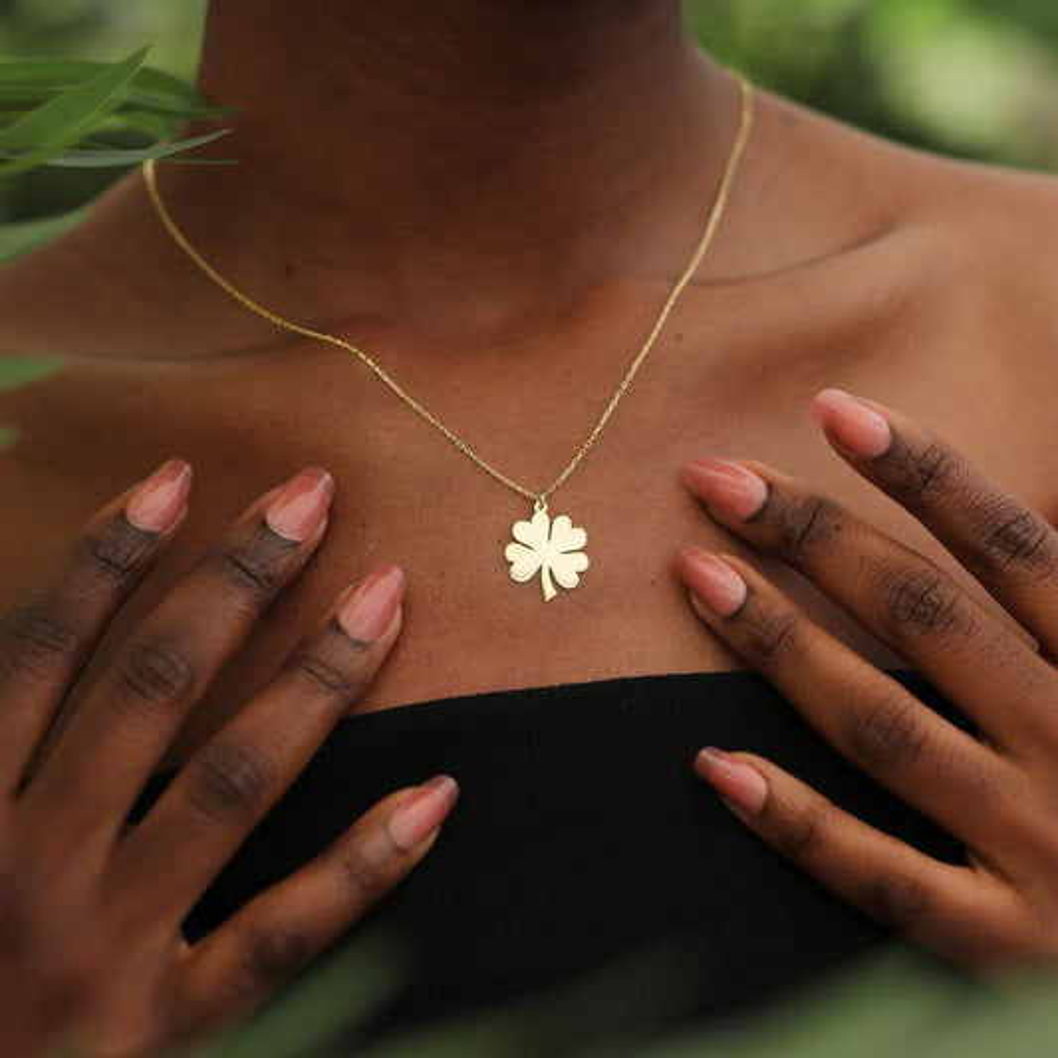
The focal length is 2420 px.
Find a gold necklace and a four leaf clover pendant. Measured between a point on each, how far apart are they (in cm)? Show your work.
Gold necklace: pixel (530, 534), depth ~ 52.0 cm
Four leaf clover pendant: pixel (546, 550), depth ~ 51.7 cm
Offset in the image plane ~ 0.5 cm
Depth offset = 52.0 - 51.7 = 0.3 cm
Distance = sqrt(offset in the image plane**2 + depth offset**2) = sqrt(0.5**2 + 0.3**2) = 0.6 cm
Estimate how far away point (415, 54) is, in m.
0.531
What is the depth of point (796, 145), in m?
0.601
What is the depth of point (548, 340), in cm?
55.7
